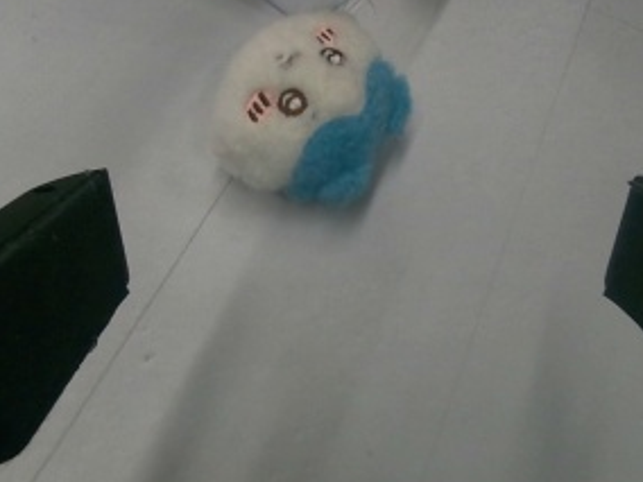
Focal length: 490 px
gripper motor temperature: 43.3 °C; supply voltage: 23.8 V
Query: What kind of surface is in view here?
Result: It is a flat, whitish-grey surface with thin lines running across it.
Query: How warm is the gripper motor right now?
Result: 43.3 °C
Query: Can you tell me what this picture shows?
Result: A small round white plush toy with a cartoon face and blue on its top lies on a pale surface, with two dark gripper fingers at the left and right edges.
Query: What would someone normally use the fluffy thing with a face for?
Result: It is normally used as a soft toy to cuddle, play with or display.
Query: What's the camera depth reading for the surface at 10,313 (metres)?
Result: 0.062
